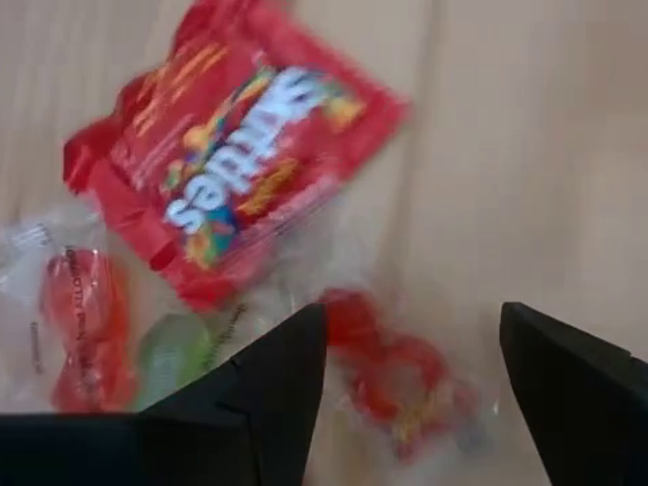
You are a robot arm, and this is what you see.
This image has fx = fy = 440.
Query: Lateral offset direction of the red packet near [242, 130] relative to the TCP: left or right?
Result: Left
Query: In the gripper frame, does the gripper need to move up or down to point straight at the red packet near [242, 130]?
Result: Up
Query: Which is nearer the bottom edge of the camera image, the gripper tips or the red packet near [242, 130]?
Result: The gripper tips
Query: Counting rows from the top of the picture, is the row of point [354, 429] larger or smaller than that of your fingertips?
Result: Larger
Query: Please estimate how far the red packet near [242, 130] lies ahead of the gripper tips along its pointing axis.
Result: 25 mm
